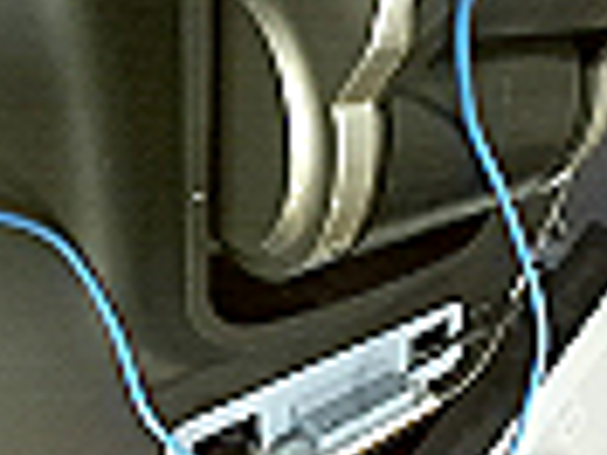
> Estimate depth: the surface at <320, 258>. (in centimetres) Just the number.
22.9
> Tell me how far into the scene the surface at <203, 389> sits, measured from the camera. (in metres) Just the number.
0.311
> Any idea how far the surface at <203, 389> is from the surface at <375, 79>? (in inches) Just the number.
7.5
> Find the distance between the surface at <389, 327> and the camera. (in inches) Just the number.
15.3
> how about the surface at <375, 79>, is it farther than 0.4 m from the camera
No
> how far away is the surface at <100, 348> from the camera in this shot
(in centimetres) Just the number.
27.1
